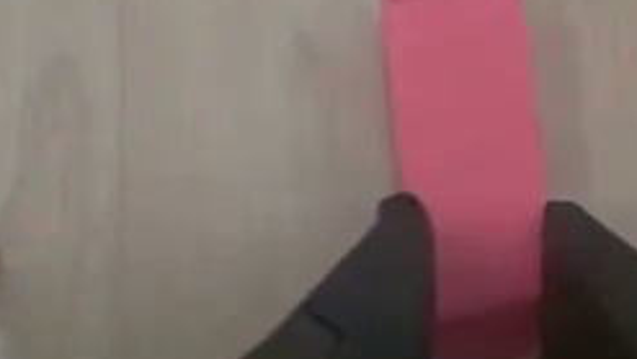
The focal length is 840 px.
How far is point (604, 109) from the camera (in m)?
0.100
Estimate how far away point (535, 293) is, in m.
0.102
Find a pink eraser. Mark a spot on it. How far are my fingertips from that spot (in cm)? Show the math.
Where the fingertips would meet: pixel (480, 259), depth ≈ 10.9 cm
Pink eraser: pixel (450, 16), depth ≈ 10.3 cm
Ahead = object depth - fingertip depth = 10.3 - 10.9 = -0.6 cm
Right of the fingertips ≈ -0.4 cm
Down from the fingertips ≈ -3.1 cm
Total distance = √(ahead² + right² + down²) = √((-0.6)² + (-0.4)² + (-3.1)²) = 3.2 cm
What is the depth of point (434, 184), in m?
0.106
